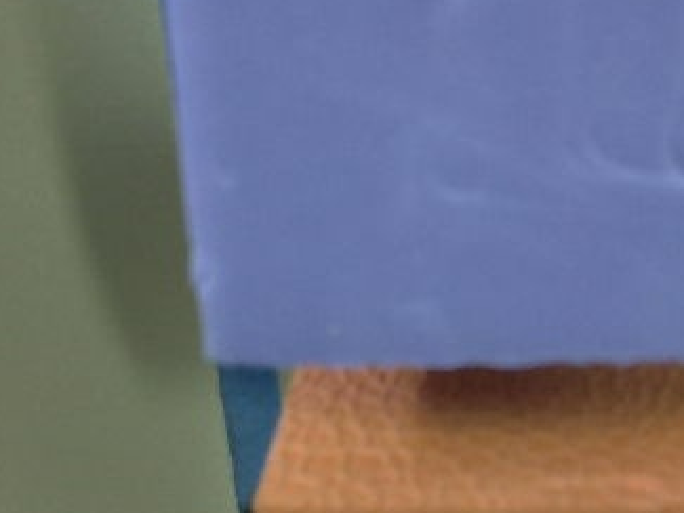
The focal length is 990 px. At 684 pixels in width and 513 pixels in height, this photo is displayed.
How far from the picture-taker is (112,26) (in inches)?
5.79

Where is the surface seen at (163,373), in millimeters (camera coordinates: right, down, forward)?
(-30, 19, 169)

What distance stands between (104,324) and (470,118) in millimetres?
98

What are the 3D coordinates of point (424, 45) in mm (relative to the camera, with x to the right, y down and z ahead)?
(7, -18, 84)

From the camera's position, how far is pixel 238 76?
0.284 ft

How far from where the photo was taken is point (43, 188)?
15.8 centimetres

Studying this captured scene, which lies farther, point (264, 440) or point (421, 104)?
point (264, 440)

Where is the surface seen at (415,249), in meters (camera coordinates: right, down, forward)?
(0.007, -0.001, 0.091)

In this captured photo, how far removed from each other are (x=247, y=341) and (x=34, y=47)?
0.07 meters

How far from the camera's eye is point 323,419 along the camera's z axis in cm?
11.7

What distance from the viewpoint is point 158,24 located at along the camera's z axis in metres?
0.15

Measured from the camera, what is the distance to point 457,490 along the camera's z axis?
10.6 cm

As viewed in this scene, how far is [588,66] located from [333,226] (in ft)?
0.09

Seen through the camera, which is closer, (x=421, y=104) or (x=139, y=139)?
(x=421, y=104)

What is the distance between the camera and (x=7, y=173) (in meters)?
0.16

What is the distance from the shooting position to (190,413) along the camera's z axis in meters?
0.17

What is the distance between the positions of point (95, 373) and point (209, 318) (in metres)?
0.08

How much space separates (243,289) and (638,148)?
0.04 meters

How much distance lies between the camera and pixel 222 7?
8.5 cm

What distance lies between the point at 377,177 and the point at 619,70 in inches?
0.92
